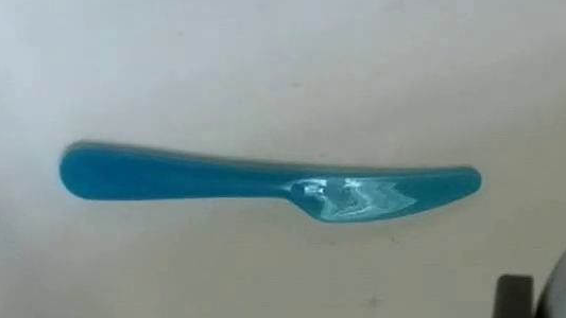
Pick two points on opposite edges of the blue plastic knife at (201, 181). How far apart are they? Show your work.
Actual span ≈ 16.8 cm
Endpoints: (58, 172), (460, 199)
Apparent span = √((460 - 58)² + (199 - 172)²) = 403 px
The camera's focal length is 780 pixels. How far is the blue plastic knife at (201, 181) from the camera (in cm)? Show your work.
Distance from the camera = focal length · actual span / apparent span = 780 · 16.8 / 403 = 32.5 cm
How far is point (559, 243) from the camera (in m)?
0.346
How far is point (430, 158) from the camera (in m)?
0.331
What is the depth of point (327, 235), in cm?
34.1
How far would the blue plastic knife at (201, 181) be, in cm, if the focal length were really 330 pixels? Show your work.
Distance from the camera = focal length · actual span / apparent span = 330 · 16.8 / 403 = 13.8 cm
